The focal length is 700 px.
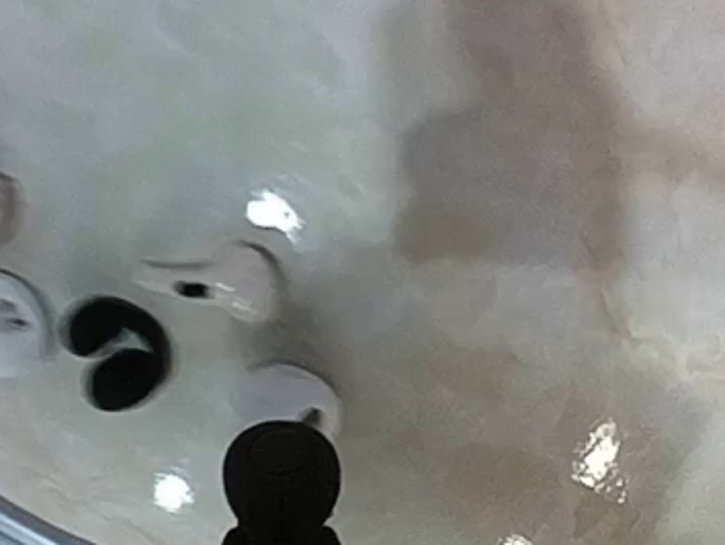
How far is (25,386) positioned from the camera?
0.548 feet

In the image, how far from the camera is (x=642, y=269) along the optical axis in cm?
12.7

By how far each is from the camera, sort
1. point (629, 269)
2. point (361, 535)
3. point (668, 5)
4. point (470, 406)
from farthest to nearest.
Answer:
point (361, 535) > point (470, 406) > point (629, 269) > point (668, 5)

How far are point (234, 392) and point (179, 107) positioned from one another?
0.212ft

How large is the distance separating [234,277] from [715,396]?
0.106 meters

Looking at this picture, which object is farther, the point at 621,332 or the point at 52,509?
the point at 52,509

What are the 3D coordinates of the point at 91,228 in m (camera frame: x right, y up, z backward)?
(-0.057, 0.009, -0.140)

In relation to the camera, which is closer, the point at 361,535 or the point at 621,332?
the point at 621,332

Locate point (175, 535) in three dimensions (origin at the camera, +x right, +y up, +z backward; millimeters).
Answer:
(-51, -76, -186)

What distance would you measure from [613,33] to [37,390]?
0.156m

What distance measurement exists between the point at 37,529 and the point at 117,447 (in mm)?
63

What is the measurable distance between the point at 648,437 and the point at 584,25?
0.090 meters

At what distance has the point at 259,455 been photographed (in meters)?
0.089

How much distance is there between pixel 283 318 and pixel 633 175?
74mm

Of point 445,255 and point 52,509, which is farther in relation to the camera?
point 52,509

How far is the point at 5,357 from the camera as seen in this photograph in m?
0.160

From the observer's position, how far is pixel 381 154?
12.3 centimetres

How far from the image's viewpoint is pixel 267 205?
131mm

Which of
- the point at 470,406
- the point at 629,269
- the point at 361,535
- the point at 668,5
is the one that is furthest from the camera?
the point at 361,535

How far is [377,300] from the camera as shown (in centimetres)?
13.8

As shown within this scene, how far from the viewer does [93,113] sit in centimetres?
12.7

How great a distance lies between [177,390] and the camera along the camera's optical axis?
6.20 inches

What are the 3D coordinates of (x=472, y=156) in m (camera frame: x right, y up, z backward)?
(0.019, 0.020, -0.121)
